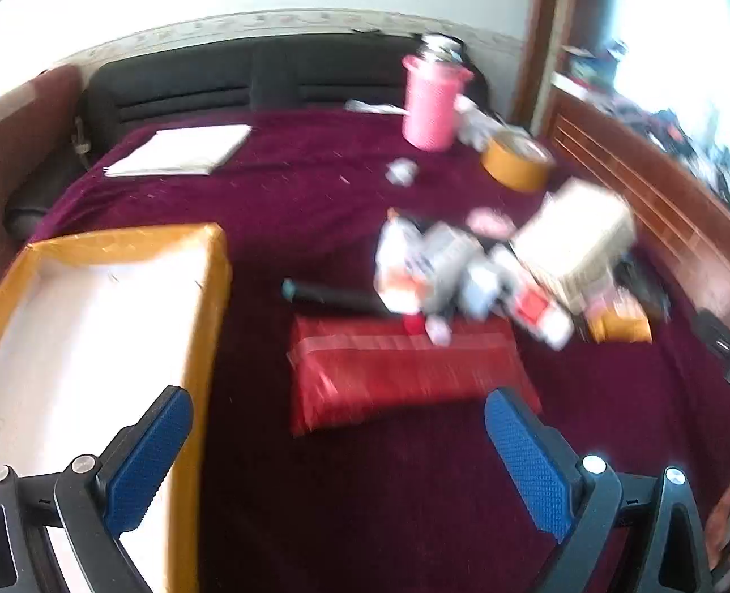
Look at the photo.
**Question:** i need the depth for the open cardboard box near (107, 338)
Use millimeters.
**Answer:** 210mm

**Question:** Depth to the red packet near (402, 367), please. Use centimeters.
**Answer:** 20.7cm

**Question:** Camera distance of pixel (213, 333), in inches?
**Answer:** 8.3in

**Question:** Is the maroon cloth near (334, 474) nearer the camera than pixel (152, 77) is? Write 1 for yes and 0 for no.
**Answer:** 1

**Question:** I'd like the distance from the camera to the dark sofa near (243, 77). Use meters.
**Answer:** 1.111m

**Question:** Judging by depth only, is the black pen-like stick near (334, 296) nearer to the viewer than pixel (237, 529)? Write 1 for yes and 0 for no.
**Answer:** 0

